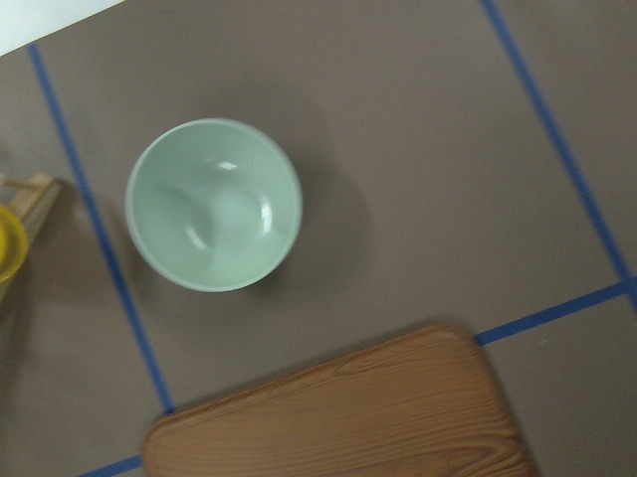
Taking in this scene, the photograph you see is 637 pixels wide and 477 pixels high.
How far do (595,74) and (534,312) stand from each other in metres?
0.206

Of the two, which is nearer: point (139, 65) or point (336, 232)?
point (336, 232)

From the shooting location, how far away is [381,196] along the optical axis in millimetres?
394

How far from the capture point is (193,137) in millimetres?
394

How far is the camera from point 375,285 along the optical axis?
387 millimetres

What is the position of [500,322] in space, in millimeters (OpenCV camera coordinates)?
(149, 67, 382)

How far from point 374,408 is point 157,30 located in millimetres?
392

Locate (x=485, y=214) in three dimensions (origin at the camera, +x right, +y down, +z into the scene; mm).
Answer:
(140, -23, 390)

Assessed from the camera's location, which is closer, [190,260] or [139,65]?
[190,260]

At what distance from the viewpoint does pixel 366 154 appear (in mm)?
399

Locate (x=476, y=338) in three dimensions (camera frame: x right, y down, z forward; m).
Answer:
(0.132, 0.081, 0.388)

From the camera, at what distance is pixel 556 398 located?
37.7 cm

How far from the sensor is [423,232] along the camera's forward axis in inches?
15.26

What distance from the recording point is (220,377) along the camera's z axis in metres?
0.395

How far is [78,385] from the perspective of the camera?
1.325 feet

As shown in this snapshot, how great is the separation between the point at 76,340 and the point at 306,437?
0.219 m

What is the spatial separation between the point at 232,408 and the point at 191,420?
0.119 ft

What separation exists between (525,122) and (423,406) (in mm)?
251

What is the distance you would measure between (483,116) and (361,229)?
0.139 meters

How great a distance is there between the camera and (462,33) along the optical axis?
399mm

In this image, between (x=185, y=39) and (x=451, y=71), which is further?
(x=185, y=39)
